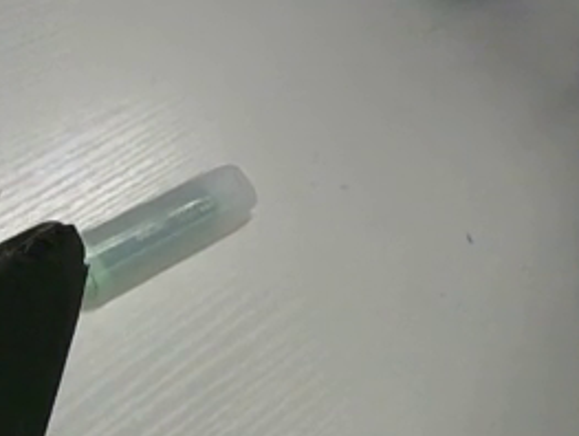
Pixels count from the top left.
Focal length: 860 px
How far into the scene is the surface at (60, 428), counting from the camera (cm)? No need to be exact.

31 cm

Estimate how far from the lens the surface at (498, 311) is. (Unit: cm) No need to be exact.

40 cm

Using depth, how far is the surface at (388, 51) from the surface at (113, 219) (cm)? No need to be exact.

18 cm

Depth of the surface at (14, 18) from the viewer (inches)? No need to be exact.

15 in

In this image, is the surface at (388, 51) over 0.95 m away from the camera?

No

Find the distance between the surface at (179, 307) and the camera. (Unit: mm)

343 mm

